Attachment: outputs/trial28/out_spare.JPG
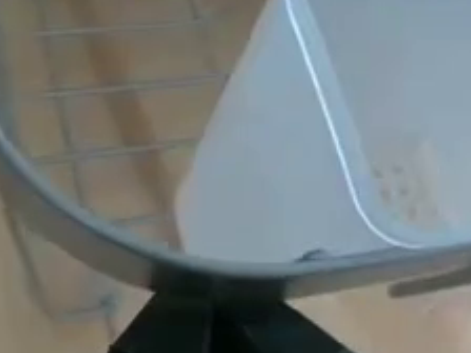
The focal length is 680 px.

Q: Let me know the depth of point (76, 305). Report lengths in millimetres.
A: 221
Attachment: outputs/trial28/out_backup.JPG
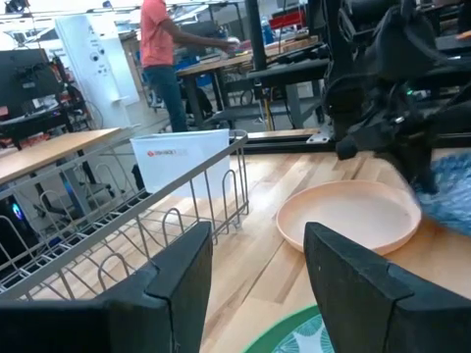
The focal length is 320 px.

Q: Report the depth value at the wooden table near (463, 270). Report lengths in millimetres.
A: 325
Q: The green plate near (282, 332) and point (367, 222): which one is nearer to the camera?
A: green plate near (282, 332)
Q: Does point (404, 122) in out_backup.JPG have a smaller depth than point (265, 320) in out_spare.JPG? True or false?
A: false
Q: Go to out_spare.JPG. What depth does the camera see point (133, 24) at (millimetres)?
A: 290
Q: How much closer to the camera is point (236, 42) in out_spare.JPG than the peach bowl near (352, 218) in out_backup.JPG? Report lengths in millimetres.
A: 156
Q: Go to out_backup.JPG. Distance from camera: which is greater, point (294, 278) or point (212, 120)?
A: point (212, 120)
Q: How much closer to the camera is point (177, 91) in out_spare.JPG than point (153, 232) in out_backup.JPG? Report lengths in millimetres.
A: 270
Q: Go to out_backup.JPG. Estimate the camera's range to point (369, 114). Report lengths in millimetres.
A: 429
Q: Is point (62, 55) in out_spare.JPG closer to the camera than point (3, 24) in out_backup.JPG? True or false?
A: true
